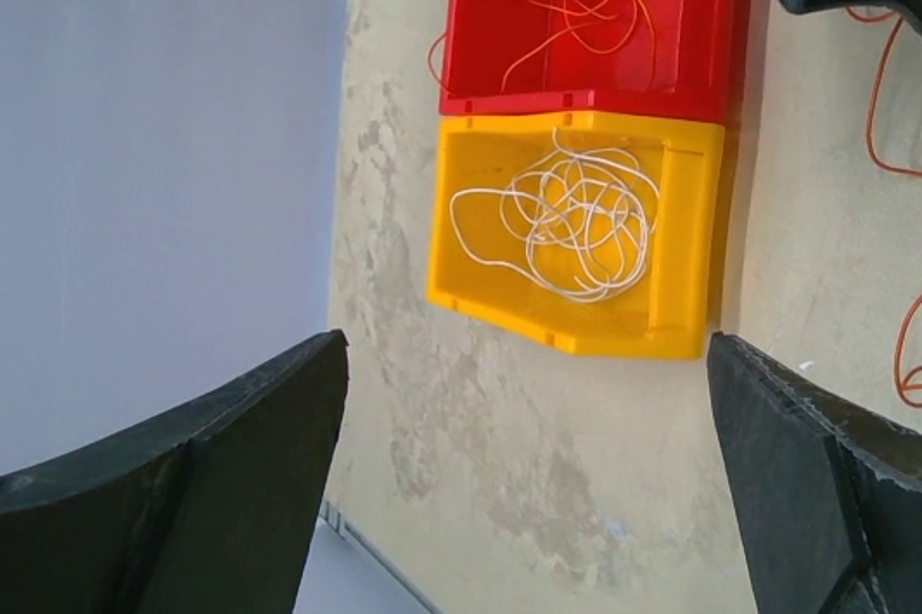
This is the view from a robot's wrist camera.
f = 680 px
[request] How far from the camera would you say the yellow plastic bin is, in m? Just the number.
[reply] 0.339
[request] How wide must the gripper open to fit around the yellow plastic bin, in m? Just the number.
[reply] 0.119
